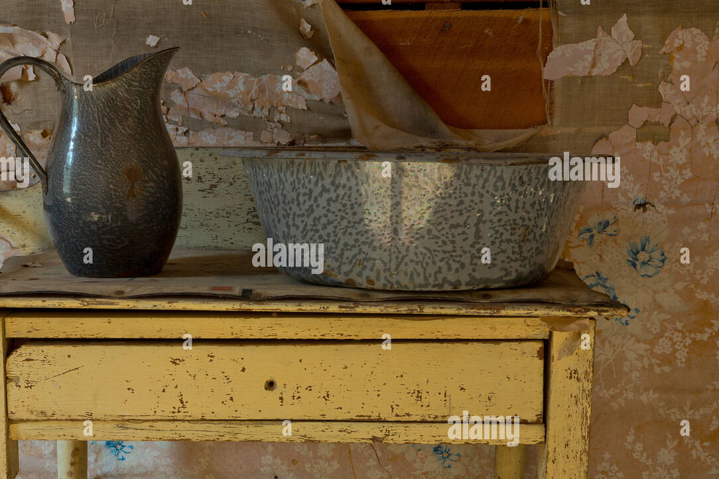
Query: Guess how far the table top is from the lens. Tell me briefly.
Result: The camera is 1.26 m from the table top.
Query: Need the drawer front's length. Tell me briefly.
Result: Roughly 0.58 m at its longest.
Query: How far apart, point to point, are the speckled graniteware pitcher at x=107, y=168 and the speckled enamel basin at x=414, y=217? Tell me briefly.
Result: Estimated: 0.34 m.
